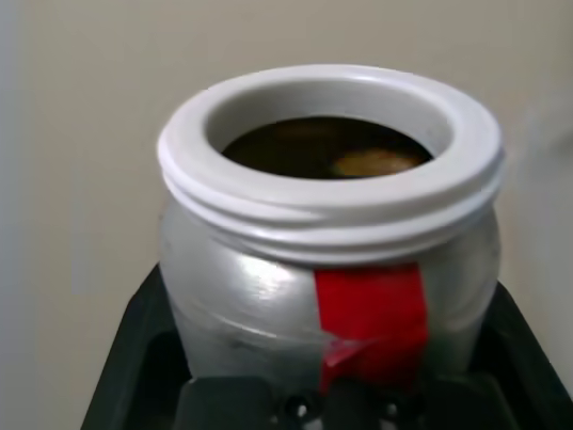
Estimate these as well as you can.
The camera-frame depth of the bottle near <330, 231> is 0.062 m.
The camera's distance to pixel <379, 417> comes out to 0.058 m.
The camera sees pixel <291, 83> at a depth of 0.096 m.
